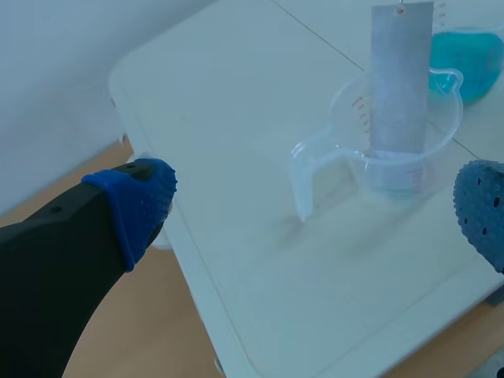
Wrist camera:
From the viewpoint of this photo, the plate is two hundred eighty-five millimetres away.
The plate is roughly forty-four millimetres across.
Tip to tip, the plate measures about one hundred twenty-two millimetres.
